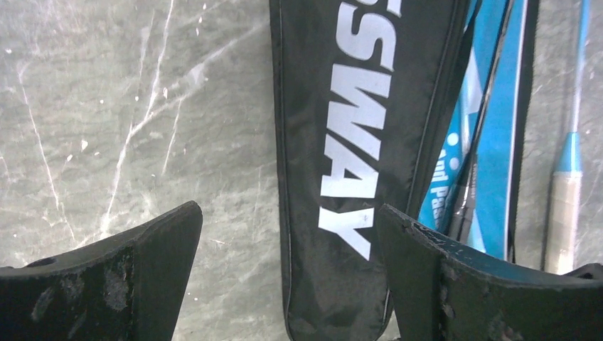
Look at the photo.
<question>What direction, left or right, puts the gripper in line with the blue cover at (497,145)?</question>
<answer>right</answer>
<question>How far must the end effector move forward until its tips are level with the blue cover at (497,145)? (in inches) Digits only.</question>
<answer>5.5</answer>
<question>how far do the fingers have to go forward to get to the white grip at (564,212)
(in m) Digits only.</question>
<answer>0.106</answer>
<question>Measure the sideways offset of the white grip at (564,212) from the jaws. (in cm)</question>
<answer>right by 30.6</answer>
